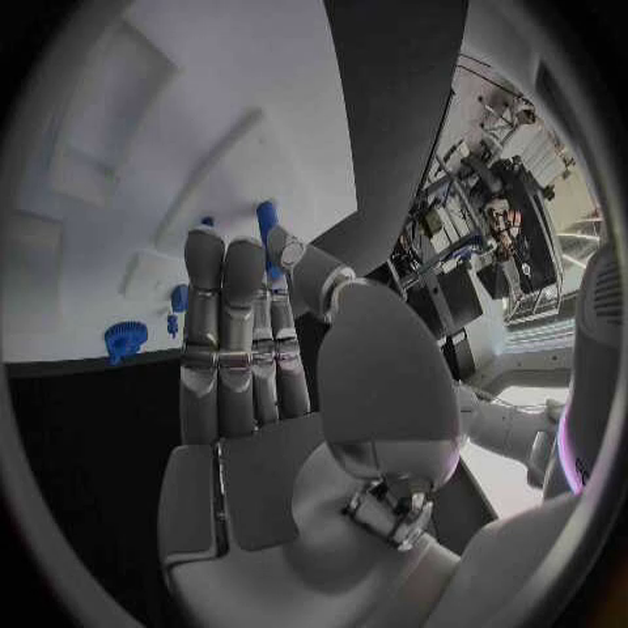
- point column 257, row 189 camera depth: 4.8 in.
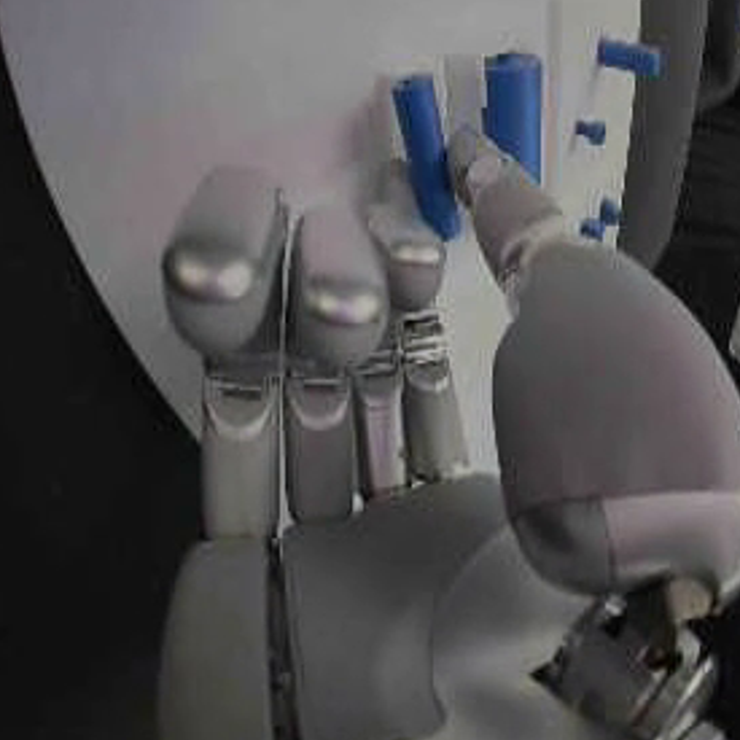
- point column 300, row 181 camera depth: 4.7 in.
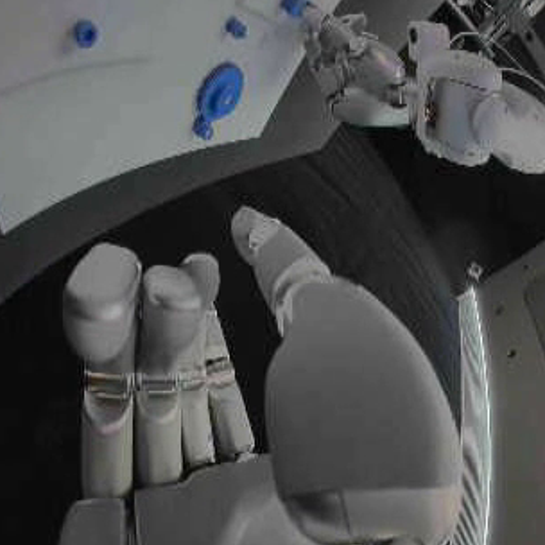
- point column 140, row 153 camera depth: 9.2 in.
